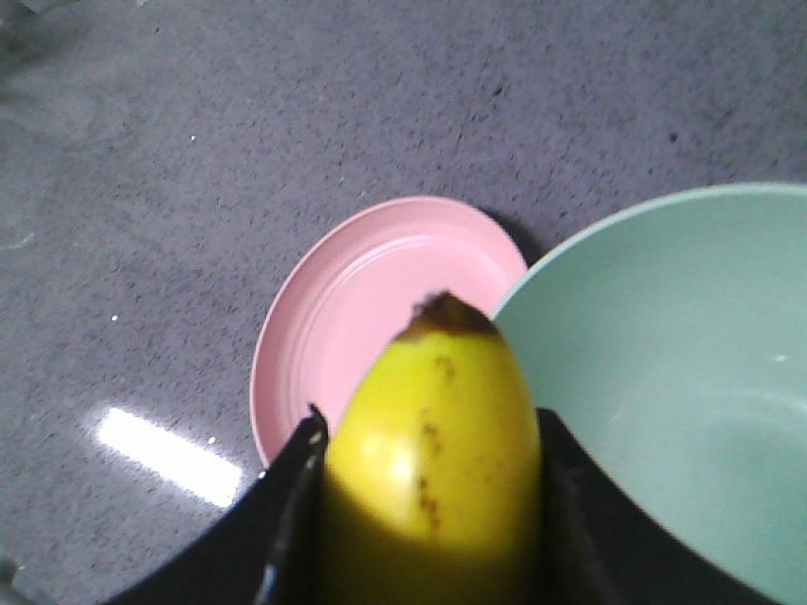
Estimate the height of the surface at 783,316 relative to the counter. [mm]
It's 40 millimetres up.

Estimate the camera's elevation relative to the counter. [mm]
The camera is at 315 millimetres.

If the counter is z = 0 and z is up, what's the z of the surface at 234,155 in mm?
Its height is 0 millimetres.

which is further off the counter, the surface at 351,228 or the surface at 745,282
The surface at 745,282 is higher.

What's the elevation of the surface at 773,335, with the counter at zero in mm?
Its height is 31 millimetres.

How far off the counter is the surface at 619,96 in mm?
Its height is 0 millimetres.

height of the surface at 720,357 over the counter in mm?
Its height is 24 millimetres.

